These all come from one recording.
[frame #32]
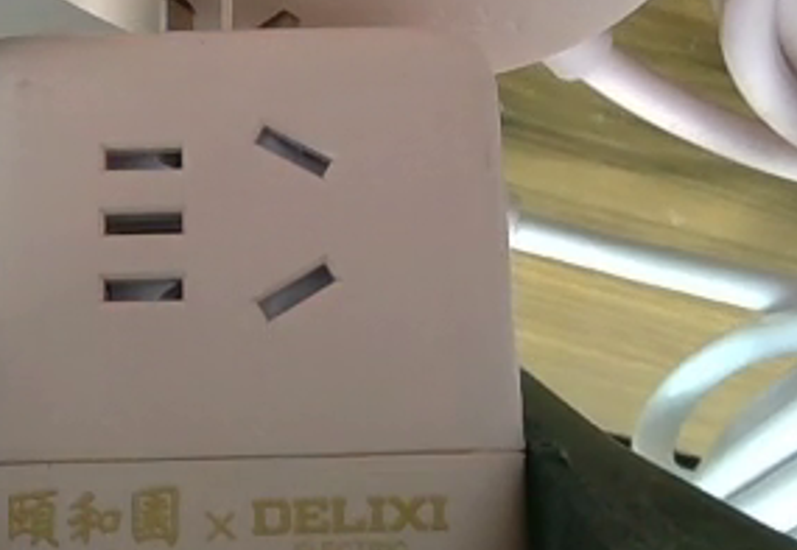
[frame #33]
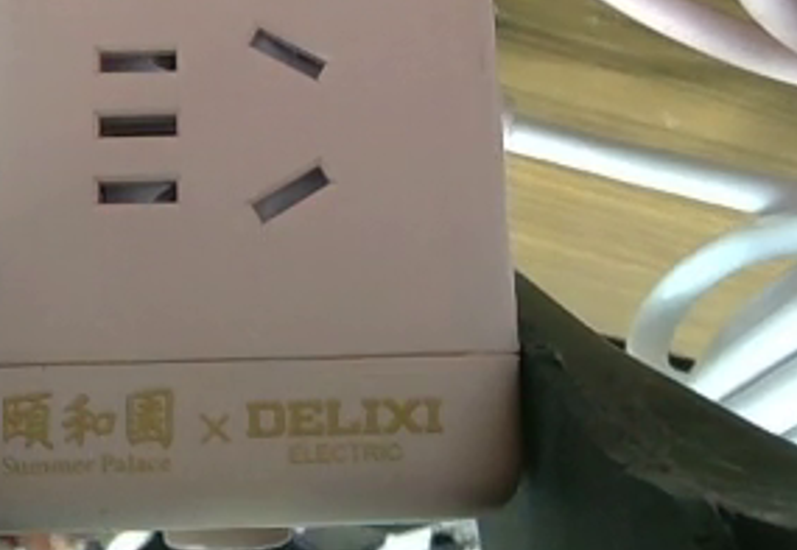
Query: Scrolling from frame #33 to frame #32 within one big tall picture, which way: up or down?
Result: up
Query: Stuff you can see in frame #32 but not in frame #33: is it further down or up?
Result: up
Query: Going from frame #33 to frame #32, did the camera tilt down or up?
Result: up
